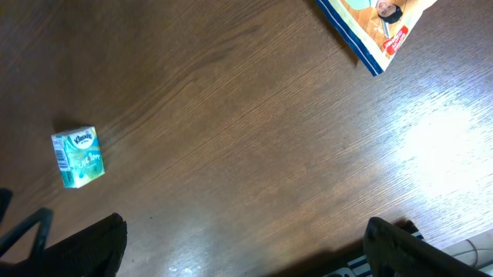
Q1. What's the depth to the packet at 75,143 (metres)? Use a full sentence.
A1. The distance between the lens and the packet at 75,143 is 0.329 metres.

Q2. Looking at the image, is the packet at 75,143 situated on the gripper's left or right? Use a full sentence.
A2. In the photo, the packet at 75,143 is found to the left of the gripper.

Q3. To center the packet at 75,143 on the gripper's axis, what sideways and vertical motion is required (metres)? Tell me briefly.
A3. Shift 0.225 metres left and 0.072 metres down.

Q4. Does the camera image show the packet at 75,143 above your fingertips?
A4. Yes.

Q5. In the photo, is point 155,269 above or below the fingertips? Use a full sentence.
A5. In the photo, point 155,269 is below the fingertips.

